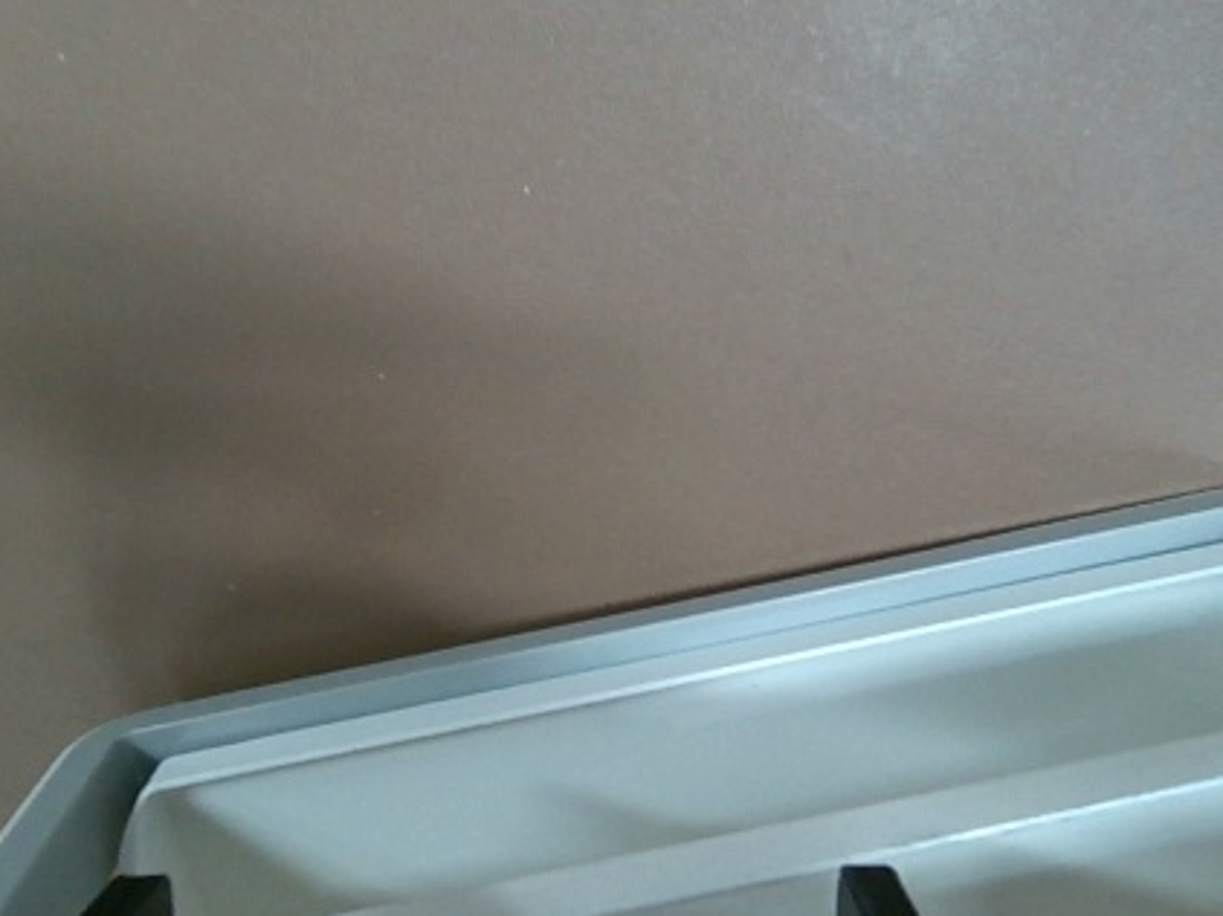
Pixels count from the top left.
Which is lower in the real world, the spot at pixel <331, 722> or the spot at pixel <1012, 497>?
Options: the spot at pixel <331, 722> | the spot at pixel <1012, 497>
the spot at pixel <1012, 497>
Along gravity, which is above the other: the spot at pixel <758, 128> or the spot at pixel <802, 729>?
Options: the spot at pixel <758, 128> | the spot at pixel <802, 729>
the spot at pixel <802, 729>
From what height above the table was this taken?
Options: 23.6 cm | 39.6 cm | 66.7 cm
23.6 cm
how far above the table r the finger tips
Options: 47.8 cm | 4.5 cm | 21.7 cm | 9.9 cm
9.9 cm
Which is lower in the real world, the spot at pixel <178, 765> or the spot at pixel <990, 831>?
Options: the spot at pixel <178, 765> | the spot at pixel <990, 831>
the spot at pixel <178, 765>
